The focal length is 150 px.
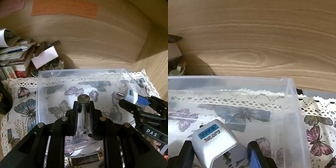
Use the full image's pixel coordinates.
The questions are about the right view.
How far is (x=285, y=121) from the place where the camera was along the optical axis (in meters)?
0.22

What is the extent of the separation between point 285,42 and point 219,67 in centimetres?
14.8

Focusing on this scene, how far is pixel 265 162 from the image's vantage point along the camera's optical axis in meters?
0.08

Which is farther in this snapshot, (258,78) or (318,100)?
(318,100)

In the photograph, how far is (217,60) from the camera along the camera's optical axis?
0.31 meters

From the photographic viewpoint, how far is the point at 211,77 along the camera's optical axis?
18.8 centimetres

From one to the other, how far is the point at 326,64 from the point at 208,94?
245 mm

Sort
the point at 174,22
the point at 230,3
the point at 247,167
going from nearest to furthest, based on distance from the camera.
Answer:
1. the point at 247,167
2. the point at 230,3
3. the point at 174,22

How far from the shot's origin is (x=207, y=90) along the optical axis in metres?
0.23

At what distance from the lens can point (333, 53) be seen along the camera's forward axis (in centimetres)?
26.7

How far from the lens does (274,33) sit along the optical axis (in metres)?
0.27

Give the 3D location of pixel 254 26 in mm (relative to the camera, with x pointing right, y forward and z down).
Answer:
(9, 261, -106)

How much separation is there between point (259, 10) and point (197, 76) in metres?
0.16

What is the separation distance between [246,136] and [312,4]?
250 millimetres

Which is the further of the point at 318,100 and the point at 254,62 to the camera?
the point at 254,62

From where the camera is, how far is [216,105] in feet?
0.80

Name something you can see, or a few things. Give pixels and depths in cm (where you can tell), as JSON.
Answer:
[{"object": "travel adaptor", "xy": [218, 149], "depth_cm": 8.3}, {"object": "clear bin", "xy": [293, 104]}]

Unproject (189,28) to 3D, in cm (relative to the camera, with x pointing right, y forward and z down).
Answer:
(-11.8, 26.6, -11.9)
